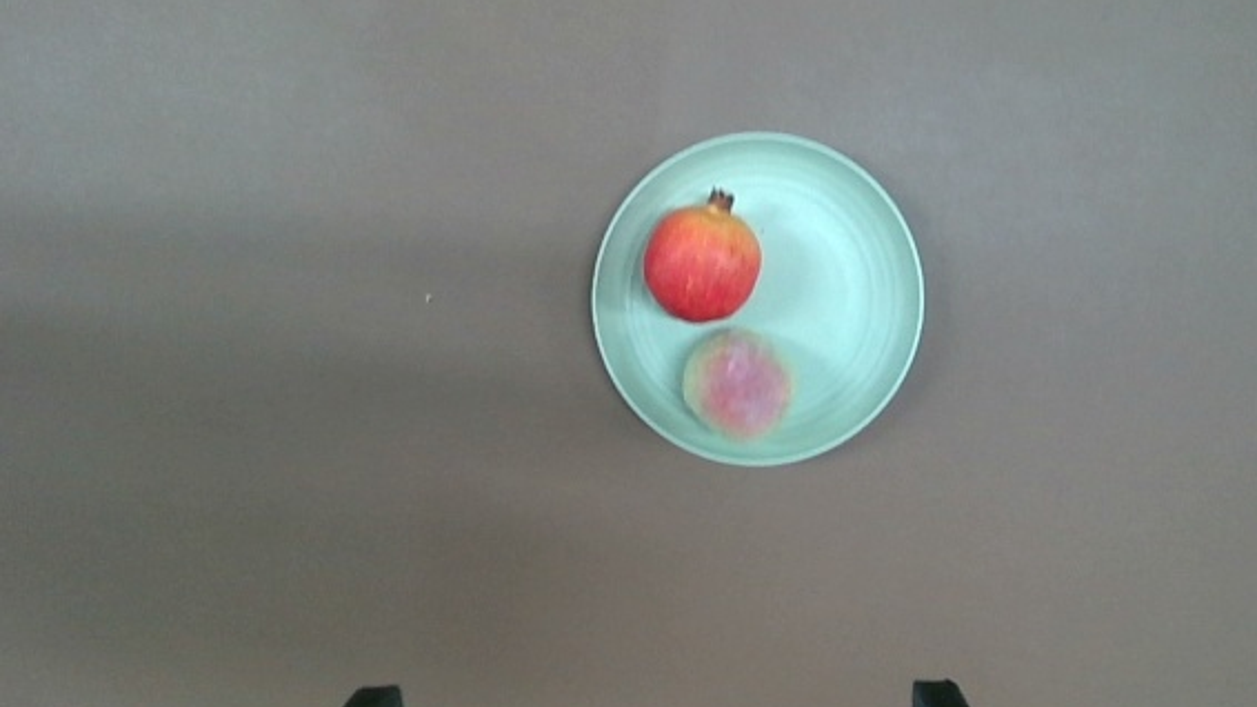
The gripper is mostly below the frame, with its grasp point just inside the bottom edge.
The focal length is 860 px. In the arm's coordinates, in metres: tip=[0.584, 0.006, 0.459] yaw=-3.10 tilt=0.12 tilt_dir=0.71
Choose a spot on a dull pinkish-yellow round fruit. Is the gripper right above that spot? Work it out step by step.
Dull pinkish-yellow round fruit: pixel (738, 383)
Going straight down, the gripper lands at: (753, 357)
Gap right in the image ≈ -0.011 m
Gap up in the image ≈ -0.017 m
Image right, in the arm's axes = (cos(yaw), sin(yaw)) = (cos(-3.10), sin(-3.10)) = (-0.999, -0.042)
Image up, in the arm's axes = (-sin(yaw), cos(yaw)) = (0.042, -0.999)
Move = gap right × image right + gap up × image up = -0.011 × (-0.999, -0.042) + (-0.017) × (0.042, -0.999) = (0.010, 0.017) m
New position = tip + move = (0.584, 0.006) + (0.010, 0.017) = (0.594, 0.023) m
Length of the move = √(0.010² + 0.017²) = 0.01972 m
Lined up (within 0.02 m)? 0.01972 < 0.02, so yes
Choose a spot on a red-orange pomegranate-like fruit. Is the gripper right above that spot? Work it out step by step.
Red-orange pomegranate-like fruit: pixel (702, 250)
Going straight down, the gripper lands at: (753, 357)
Gap right in the image ≈ -0.031 m
Gap up in the image ≈ 0.070 m
Image right, in the arm's axes = (cos(yaw), sin(yaw)) = (cos(-3.10), sin(-3.10)) = (-0.999, -0.042)
Image up, in the arm's axes = (-sin(yaw), cos(yaw)) = (0.042, -0.999)
Move = gap right × image right + gap up × image up = -0.031 × (-0.999, -0.042) + 0.070 × (0.042, -0.999) = (0.034, -0.069) m
New position = tip + move = (0.584, 0.006) + (0.034, -0.069) = (0.618, -0.063) m
Length of the move = √(0.034² + (-0.069)²) = 0.077 m
Lined up (within 0.02 m)? 0.077 ≥ 0.02, so no
